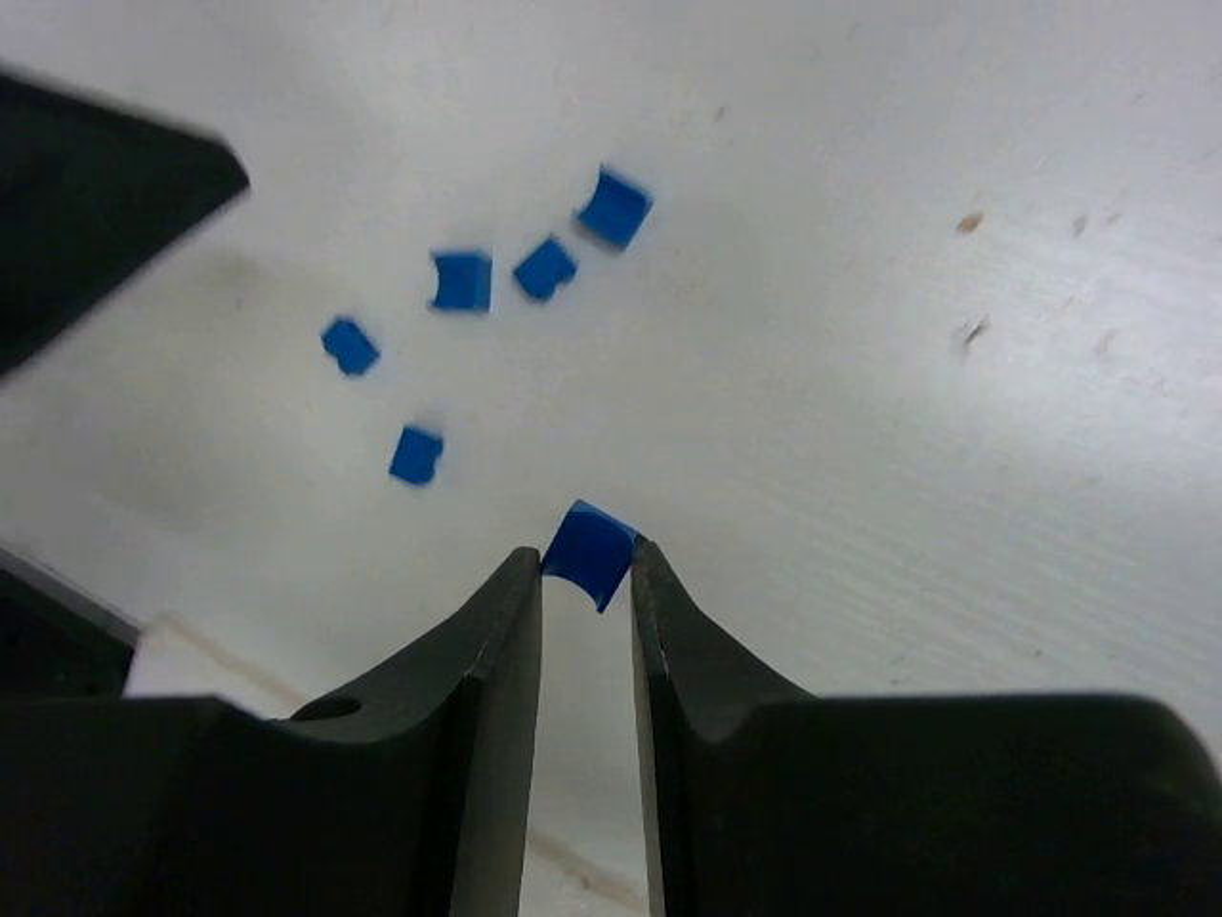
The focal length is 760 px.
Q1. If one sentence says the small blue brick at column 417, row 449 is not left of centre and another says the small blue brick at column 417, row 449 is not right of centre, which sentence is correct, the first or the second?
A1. the second

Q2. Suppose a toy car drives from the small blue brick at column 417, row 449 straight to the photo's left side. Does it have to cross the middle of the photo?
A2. no

